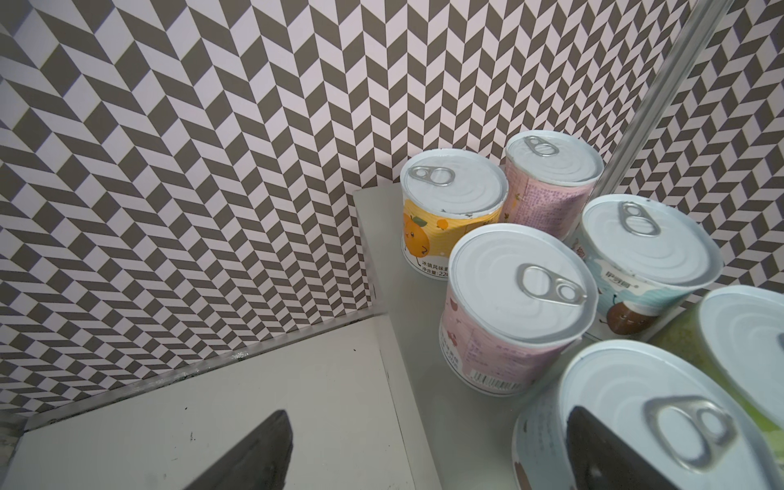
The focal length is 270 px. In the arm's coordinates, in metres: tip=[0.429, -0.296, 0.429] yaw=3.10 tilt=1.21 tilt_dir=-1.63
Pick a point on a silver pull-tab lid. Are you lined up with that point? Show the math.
Silver pull-tab lid: pixel (564, 291)
Where the gripper would land, going straight down: (419, 431)
Offset right in the picture ≈ 0.074 m
Offset up in the picture ≈ 0.059 m
Picture right, in the arm's axes = (cos(yaw), sin(yaw)) = (cos(3.10), sin(3.10)) = (-0.999, 0.042)
Picture up, in the arm's axes = (-sin(yaw), cos(yaw)) = (-0.042, -0.999)
Move = offset right × picture right + offset up × picture up = 0.074 × (-0.999, 0.042) + 0.059 × (-0.042, -0.999) = (-0.076, -0.056) m
Goal = tip + move = (0.429, -0.296) + (-0.076, -0.056) = (0.353, -0.352) m
Length of the move = √((-0.076)² + (-0.056)²) = 0.094 m
Lined up (within 0.02 m)? 0.094 ≥ 0.02, so no
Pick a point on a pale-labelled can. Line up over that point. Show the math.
Pale-labelled can: pixel (521, 291)
Where the gripper would land, going straight down: (419, 431)
Offset right in the picture ≈ 0.052 m
Offset up in the picture ≈ 0.059 m
Picture right, in the arm's axes = (cos(yaw), sin(yaw)) = (cos(3.10), sin(3.10)) = (-0.999, 0.042)
Picture up, in the arm's axes = (-sin(yaw), cos(yaw)) = (-0.042, -0.999)
Move = offset right × picture right + offset up × picture up = 0.052 × (-0.999, 0.042) + 0.059 × (-0.042, -0.999) = (-0.054, -0.057) m
Goal = tip + move = (0.429, -0.296) + (-0.054, -0.057) = (0.375, -0.353) m
Length of the move = √((-0.054)² + (-0.057)²) = 0.079 m
Already lined up (within 0.02 m)? 0.079 ≥ 0.02, so no
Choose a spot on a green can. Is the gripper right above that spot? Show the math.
Green can: pixel (725, 334)
Where the gripper would land, going straight down: (419, 431)
Offset right in the picture ≈ 0.146 m
Offset up in the picture ≈ 0.039 m
Picture right, in the arm's axes = (cos(yaw), sin(yaw)) = (cos(3.10), sin(3.10)) = (-0.999, 0.042)
Picture up, in the arm's axes = (-sin(yaw), cos(yaw)) = (-0.042, -0.999)
Move = offset right × picture right + offset up × picture up = 0.146 × (-0.999, 0.042) + 0.039 × (-0.042, -0.999) = (-0.147, -0.033) m
Goal = tip + move = (0.429, -0.296) + (-0.147, -0.033) = (0.282, -0.329) m
Length of the move = √((-0.147)² + (-0.033)²) = 0.151 m
Lined up (within 0.02 m)? 0.151 ≥ 0.02, so no
